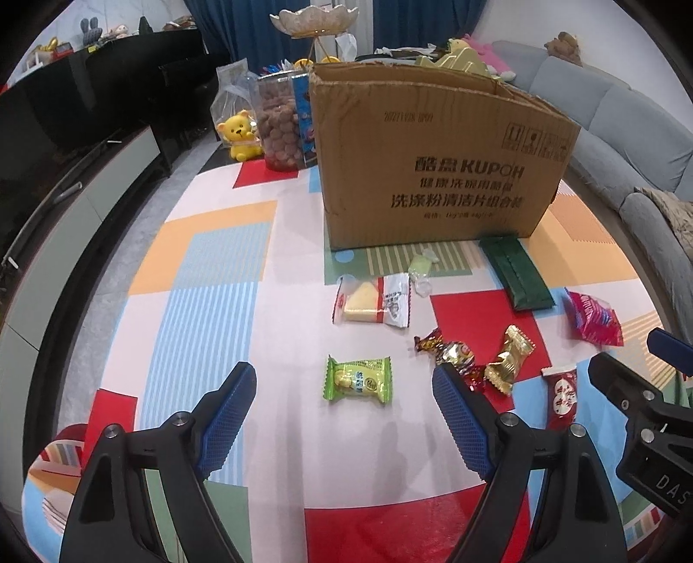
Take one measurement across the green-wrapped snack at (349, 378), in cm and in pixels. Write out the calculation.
Physical span ≈ 4.3 cm
Edges: (325, 377), (391, 380)
Span in the image = sqrt((391 - 325)^2 + (380 - 377)^2) = 66 px
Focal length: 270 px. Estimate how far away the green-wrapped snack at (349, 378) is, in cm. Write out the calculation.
Distance from the camera = focal length * physical span / span in the image = 270 * 4.3 / 66 = 17.6 cm
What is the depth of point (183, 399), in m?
0.168
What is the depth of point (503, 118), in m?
0.134
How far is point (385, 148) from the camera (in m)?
0.159
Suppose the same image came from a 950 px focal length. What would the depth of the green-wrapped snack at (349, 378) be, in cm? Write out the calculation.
Distance from the camera = focal length * physical span / span in the image = 950 * 4.3 / 66 = 61.9 cm
